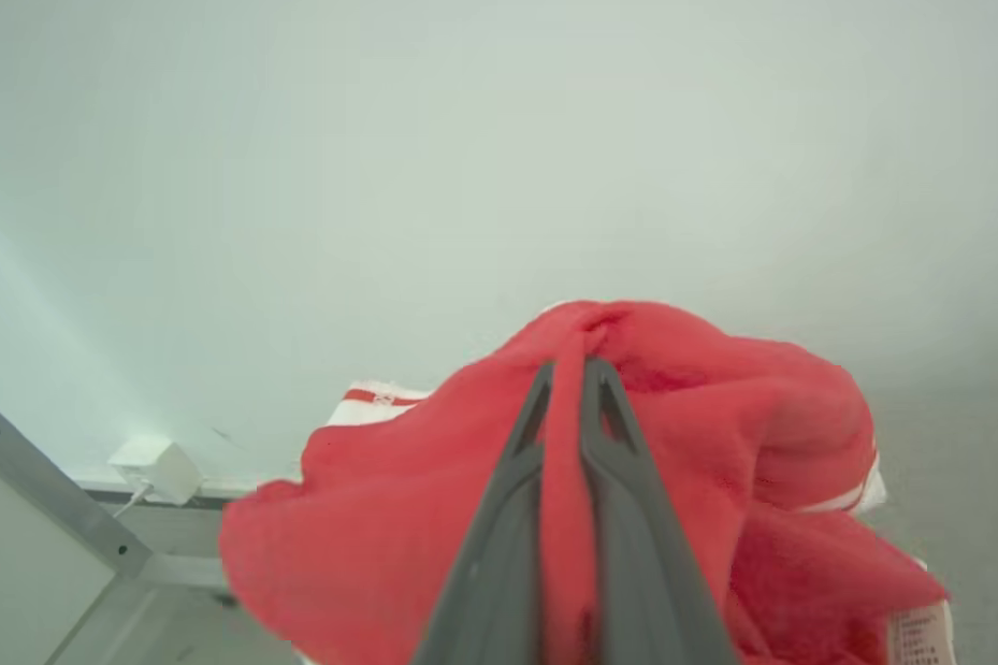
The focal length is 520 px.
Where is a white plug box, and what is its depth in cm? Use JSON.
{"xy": [156, 470], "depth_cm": 71.3}
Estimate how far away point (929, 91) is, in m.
0.350
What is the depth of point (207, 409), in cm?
64.7
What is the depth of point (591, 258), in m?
0.459
